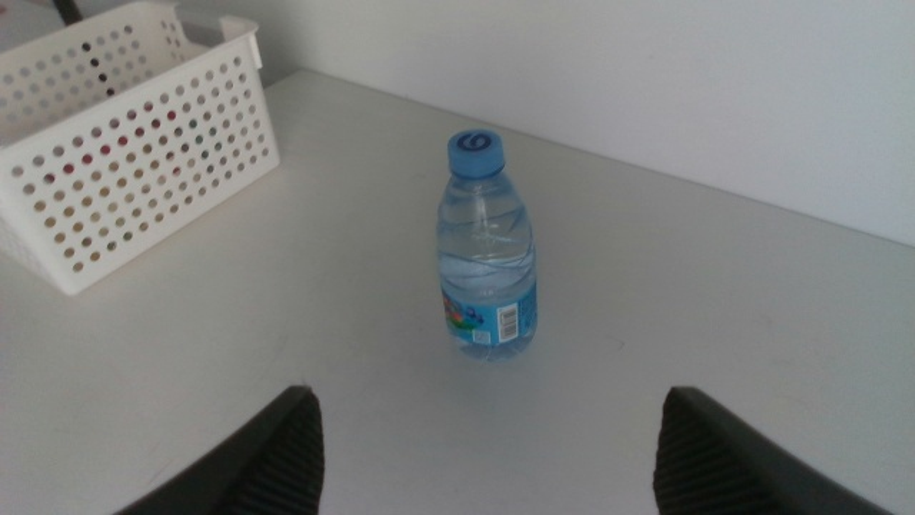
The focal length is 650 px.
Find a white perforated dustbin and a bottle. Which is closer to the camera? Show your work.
White perforated dustbin: at (130, 130), depth ≈ 51.4 cm
Bottle: at (489, 248), depth ≈ 37.8 cm
Compare the depths: 37.8 < 51.4
Closer to the camera: bottle
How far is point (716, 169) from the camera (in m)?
0.567
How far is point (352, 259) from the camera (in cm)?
56.3
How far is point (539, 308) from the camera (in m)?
0.503
